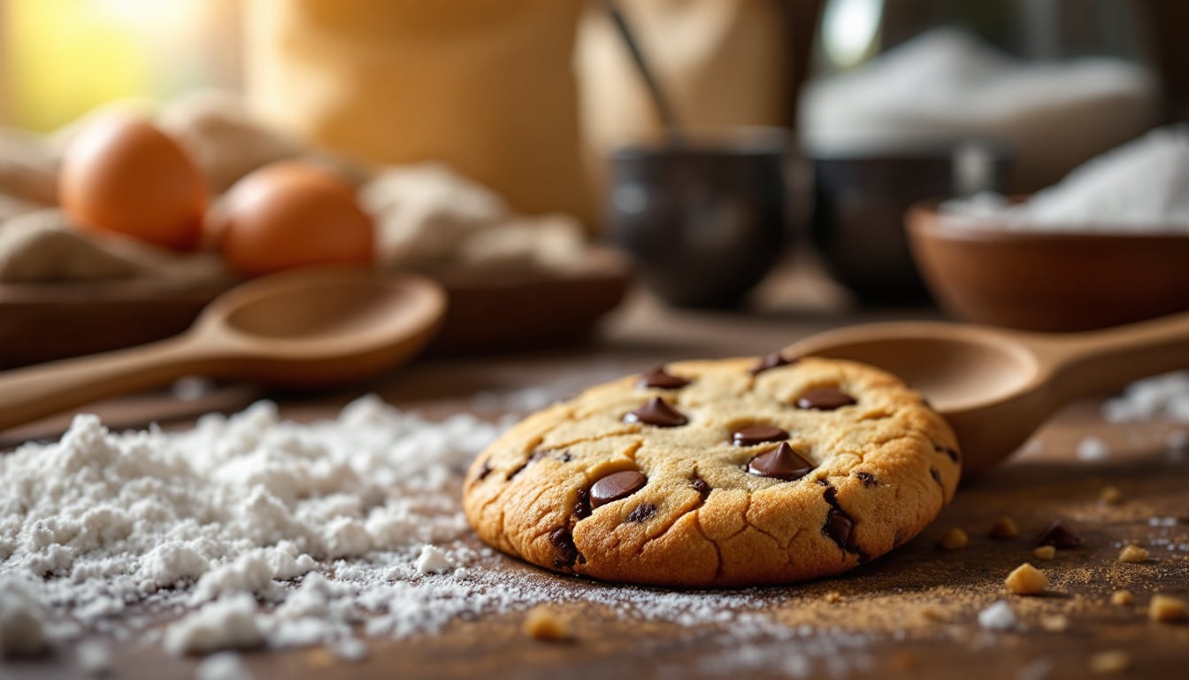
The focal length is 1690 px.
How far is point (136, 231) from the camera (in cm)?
45.4
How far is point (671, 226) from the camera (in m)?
0.530
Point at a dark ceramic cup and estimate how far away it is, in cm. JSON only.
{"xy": [882, 207], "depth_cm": 52.8}
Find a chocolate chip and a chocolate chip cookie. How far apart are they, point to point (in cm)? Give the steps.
Chocolate chip: pixel (780, 463), depth ≈ 32.6 cm
Chocolate chip cookie: pixel (719, 475), depth ≈ 32.6 cm
Difference across the image ≈ 1.2 cm
Depth difference = 32.6 − 32.6 = 0.0 cm
Distance = √(difference across the image² + depth difference²) = √(1.2² + 0.0²) = 1.2 cm
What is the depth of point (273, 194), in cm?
45.9
